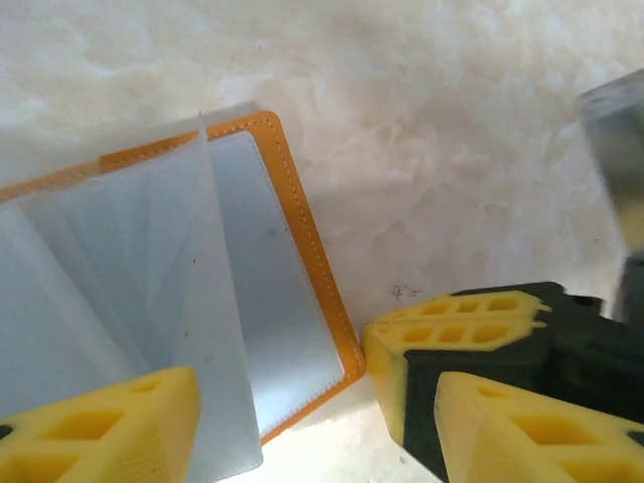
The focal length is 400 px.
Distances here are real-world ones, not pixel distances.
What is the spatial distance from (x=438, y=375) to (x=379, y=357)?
0.03 m

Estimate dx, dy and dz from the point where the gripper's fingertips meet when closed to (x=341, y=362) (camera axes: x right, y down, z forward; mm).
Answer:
(9, 9, 52)

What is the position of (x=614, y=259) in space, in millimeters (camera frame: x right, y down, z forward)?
(188, 9, 246)

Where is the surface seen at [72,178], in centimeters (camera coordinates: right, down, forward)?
(-7.1, -1.9, 11.4)

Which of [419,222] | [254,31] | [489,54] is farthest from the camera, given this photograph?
[489,54]

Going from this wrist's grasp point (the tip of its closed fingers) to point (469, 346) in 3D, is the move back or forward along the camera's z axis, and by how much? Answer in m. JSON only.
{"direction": "forward", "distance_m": 0.018}

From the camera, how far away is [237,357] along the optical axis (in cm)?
12.6

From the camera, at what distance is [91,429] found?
2.84 inches

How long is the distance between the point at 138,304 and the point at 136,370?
20 mm

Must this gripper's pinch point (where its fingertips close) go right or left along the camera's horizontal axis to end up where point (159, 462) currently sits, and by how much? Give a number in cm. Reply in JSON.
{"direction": "left", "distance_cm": 3.0}

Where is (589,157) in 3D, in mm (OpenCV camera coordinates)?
(167, -53, 239)

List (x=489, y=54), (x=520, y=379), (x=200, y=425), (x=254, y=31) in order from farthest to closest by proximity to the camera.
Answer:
(x=489, y=54)
(x=254, y=31)
(x=200, y=425)
(x=520, y=379)

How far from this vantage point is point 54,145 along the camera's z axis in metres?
0.11

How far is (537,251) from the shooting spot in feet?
0.69

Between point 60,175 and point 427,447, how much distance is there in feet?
0.45

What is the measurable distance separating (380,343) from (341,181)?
0.211 ft

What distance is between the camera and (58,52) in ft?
0.38

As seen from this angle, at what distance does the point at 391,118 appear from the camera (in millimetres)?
170

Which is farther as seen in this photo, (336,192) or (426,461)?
(336,192)

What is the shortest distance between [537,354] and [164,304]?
10.4 cm

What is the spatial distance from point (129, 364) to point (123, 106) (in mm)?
79

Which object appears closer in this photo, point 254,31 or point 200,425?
point 200,425

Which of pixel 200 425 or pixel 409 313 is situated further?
pixel 409 313

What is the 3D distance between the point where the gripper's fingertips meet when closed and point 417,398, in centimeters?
4.0

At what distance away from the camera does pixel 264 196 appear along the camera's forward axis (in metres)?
0.13

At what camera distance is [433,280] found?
17.7 cm

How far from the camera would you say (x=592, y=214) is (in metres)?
0.24
